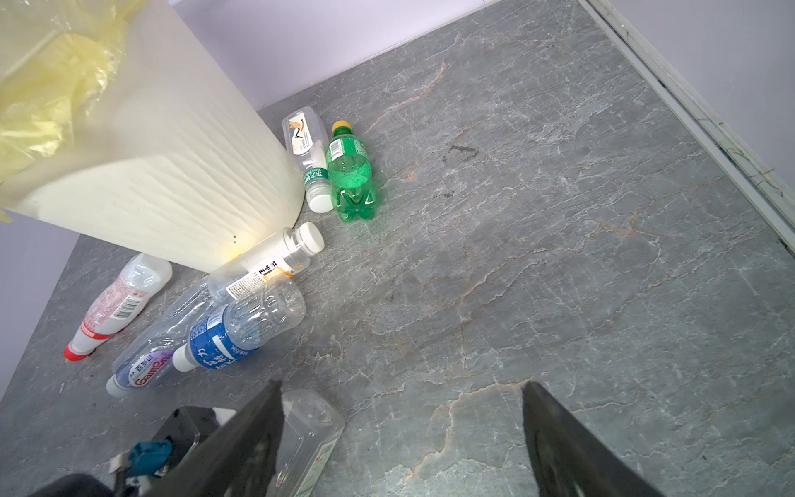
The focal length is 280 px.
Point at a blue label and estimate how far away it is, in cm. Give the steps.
Pixel: (213, 349)
Endpoints: (205, 319), (226, 366)
Span in the image = sqrt((226 - 205)^2 + (366 - 319)^2) = 51 px
Actual span: about 5.7 cm
Distance from the camera = focal length * actual span / span in the image = 280 * 5.7 / 51 = 31.3 cm
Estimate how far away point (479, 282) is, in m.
0.304
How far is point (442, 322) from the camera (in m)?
0.299
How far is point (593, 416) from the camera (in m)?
0.230
